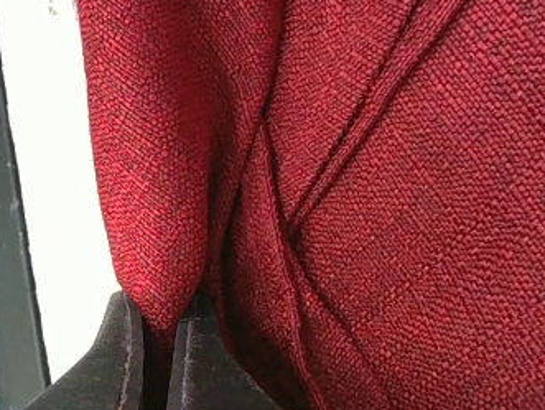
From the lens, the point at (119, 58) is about 0.117 metres away.
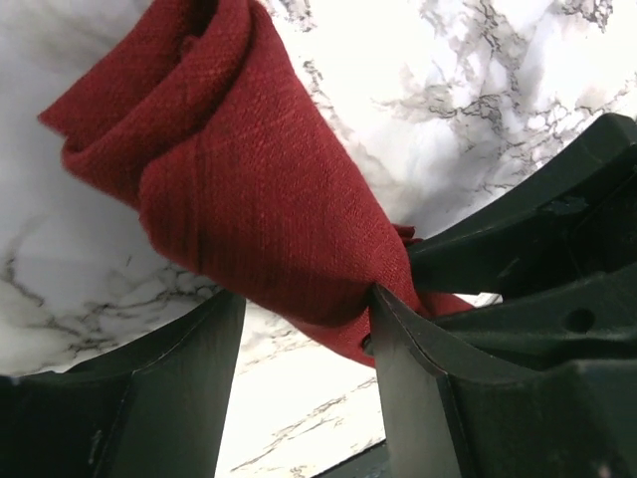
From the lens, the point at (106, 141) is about 0.076 metres away.
